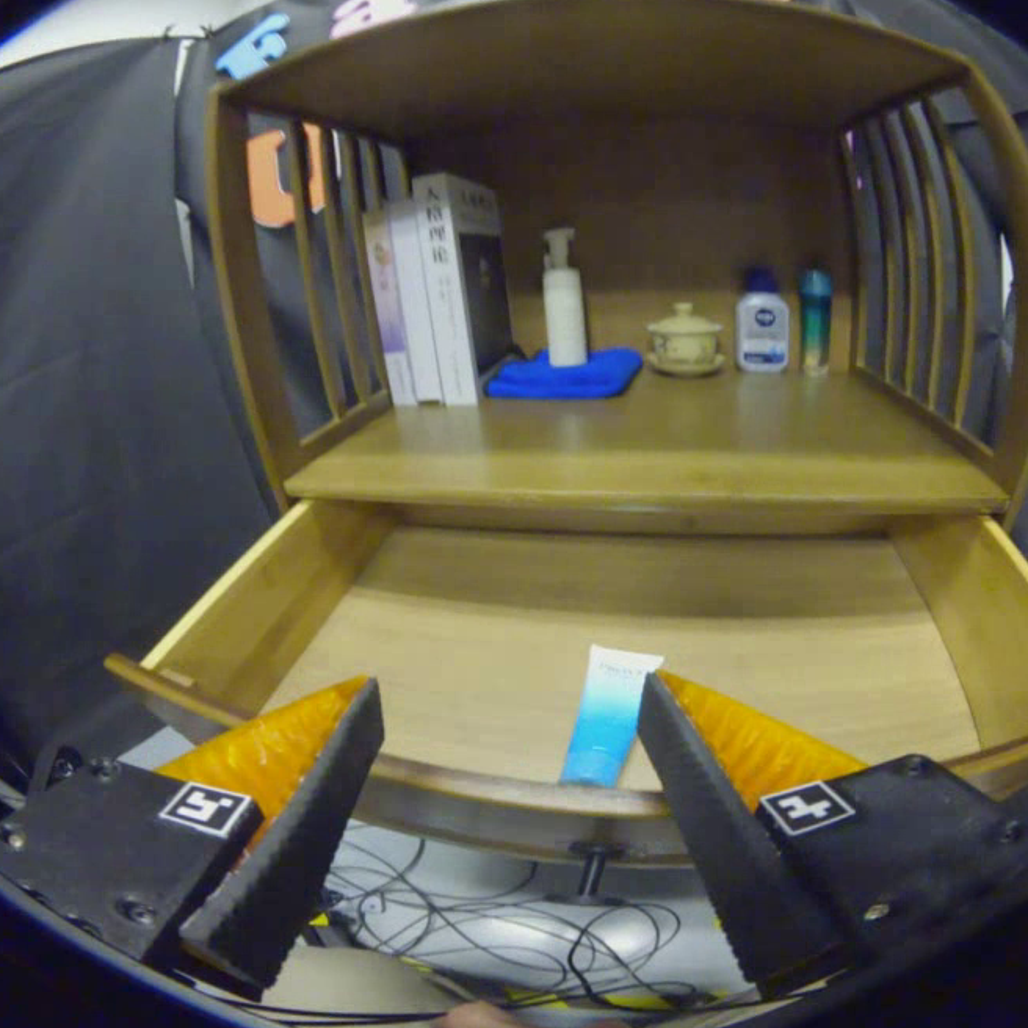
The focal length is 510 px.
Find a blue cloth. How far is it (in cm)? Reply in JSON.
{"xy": [528, 378], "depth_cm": 49.7}
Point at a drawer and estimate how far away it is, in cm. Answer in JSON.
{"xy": [884, 637], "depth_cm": 27.4}
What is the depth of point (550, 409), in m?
0.452
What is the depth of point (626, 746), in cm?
24.6
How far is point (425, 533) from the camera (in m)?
0.479
